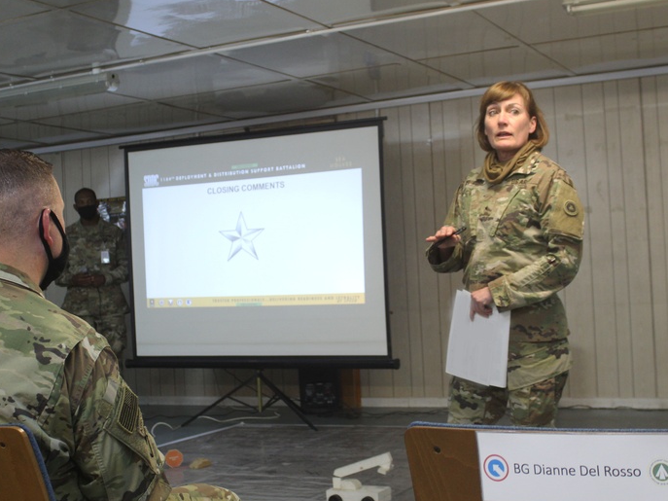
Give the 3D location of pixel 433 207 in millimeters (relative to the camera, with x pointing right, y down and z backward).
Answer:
(719, -310, -6354)

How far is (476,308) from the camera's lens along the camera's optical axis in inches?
101

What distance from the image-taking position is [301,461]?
4615 mm

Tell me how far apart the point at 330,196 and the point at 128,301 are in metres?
2.42

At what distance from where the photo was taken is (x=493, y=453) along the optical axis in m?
0.99

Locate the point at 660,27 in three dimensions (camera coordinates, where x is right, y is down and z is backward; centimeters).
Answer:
(178, -121, -481)

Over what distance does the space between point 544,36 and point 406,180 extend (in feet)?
5.98

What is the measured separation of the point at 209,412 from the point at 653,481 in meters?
5.97

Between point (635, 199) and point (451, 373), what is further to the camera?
point (635, 199)

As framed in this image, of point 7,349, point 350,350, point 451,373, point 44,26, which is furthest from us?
point 350,350

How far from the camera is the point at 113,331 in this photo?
6518 mm

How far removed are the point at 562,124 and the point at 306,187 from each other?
1.81m

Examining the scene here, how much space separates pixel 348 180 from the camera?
5.76 m

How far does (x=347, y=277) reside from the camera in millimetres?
5762

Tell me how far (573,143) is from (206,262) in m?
2.65

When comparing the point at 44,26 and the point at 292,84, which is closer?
the point at 44,26

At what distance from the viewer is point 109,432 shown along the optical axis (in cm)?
137

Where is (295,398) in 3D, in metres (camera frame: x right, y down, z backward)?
(-0.30, 1.15, -6.74)

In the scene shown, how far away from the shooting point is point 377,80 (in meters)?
5.82

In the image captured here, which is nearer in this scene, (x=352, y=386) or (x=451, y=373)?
(x=451, y=373)

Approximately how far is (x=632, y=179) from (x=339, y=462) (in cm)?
283

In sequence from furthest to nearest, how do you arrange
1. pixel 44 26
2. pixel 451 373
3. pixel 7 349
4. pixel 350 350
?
pixel 350 350, pixel 44 26, pixel 451 373, pixel 7 349

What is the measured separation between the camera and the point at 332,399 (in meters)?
6.23
